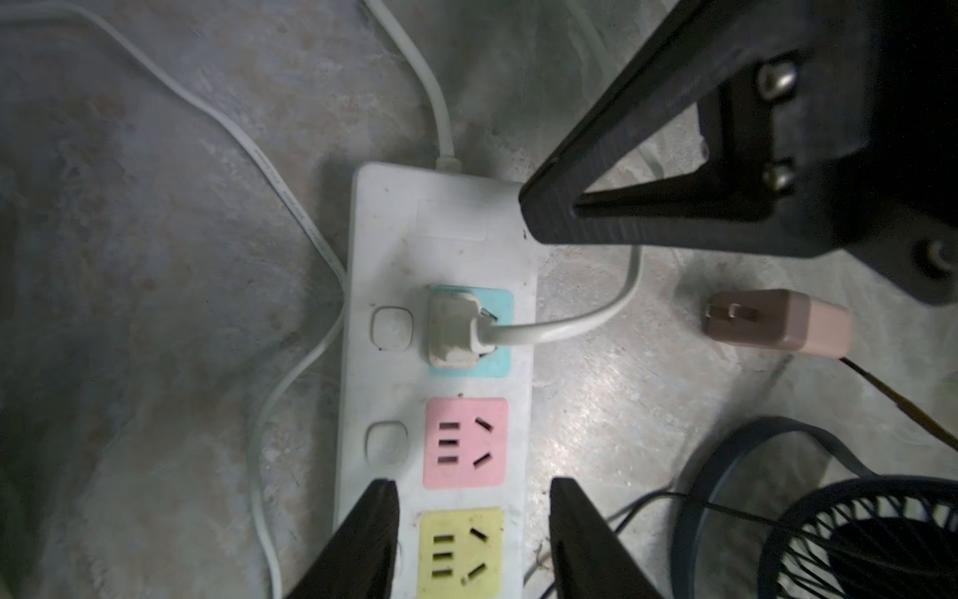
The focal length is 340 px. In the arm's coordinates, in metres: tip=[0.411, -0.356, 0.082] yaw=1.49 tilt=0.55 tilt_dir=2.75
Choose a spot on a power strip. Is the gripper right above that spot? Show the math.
Power strip: pixel (434, 429)
Going straight down, the gripper lands at: (455, 442)
Offset right in the image ≈ -0.008 m
Offset up in the image ≈ 0.005 m
Image right, in the arm's axes = (cos(yaw), sin(yaw)) = (cos(1.49), sin(1.49)) = (0.081, 0.997)
Image up, in the arm's axes = (-sin(yaw), cos(yaw)) = (-0.997, 0.081)
Move = offset right * image right + offset up * image up = -0.008 * (0.081, 0.997) + 0.005 * (-0.997, 0.081) = (-0.006, -0.008) m
New position = tip + move = (0.411, -0.356) + (-0.006, -0.008) = (0.405, -0.364) m
Length of the move = sqrt((-0.006)^2 + (-0.008)^2) = 0.010 m
Lined up (within 0.02 m)? 0.010 < 0.02, so yes
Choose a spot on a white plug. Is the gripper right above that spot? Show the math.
White plug: pixel (457, 315)
Going straight down, the gripper lands at: (455, 442)
Offset right in the image ≈ -0.002 m
Offset up in the image ≈ 0.047 m
Image right, in the arm's axes = (cos(yaw), sin(yaw)) = (cos(1.49), sin(1.49)) = (0.081, 0.997)
Image up, in the arm's axes = (-sin(yaw), cos(yaw)) = (-0.997, 0.081)
Move = offset right * image right + offset up * image up = -0.002 * (0.081, 0.997) + 0.047 * (-0.997, 0.081) = (-0.047, 0.002) m
New position = tip + move = (0.411, -0.356) + (-0.047, 0.002) = (0.364, -0.354) m
Length of the move = sqrt((-0.047)^2 + 0.002^2) = 0.047 m
Lined up (within 0.02 m)? 0.047 >= 0.02, so no
